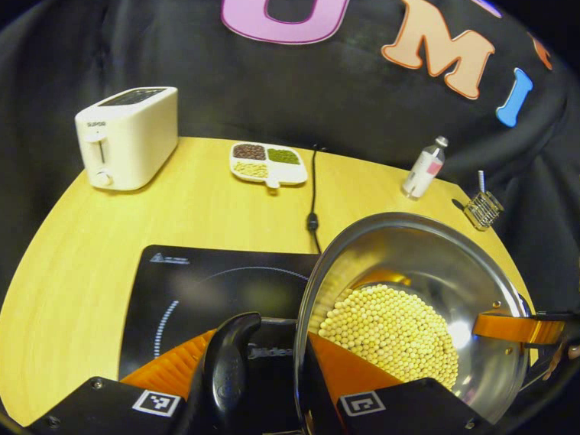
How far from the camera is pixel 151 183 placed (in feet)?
1.249

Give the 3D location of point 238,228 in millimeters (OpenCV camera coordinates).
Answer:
(-75, 19, 354)

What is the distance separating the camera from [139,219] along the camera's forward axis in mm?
312

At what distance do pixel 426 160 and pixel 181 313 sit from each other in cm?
58.0

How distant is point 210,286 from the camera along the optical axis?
21.9 cm

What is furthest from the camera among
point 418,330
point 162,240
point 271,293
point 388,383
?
point 162,240

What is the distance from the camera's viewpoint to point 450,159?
2.193 ft

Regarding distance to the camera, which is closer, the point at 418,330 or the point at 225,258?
the point at 418,330

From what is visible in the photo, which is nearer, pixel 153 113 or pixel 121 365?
pixel 121 365

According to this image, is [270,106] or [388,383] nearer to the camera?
[388,383]

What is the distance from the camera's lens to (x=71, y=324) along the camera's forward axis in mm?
164

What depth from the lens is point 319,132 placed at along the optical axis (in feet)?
2.002

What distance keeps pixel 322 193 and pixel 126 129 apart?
37.2 centimetres

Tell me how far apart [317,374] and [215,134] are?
651mm

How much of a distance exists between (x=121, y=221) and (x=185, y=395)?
32.7 cm

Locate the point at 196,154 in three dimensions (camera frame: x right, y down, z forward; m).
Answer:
(-0.196, -0.157, 0.485)

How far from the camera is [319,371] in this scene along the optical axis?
84 millimetres

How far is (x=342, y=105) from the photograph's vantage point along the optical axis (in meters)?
0.552

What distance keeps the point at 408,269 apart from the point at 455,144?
667 mm

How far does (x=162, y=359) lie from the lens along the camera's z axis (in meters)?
0.083

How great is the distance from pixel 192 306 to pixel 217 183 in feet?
0.935

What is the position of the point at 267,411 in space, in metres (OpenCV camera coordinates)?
(-0.010, 0.147, 0.114)

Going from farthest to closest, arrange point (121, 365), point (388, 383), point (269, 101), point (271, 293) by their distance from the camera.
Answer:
point (269, 101) → point (271, 293) → point (121, 365) → point (388, 383)
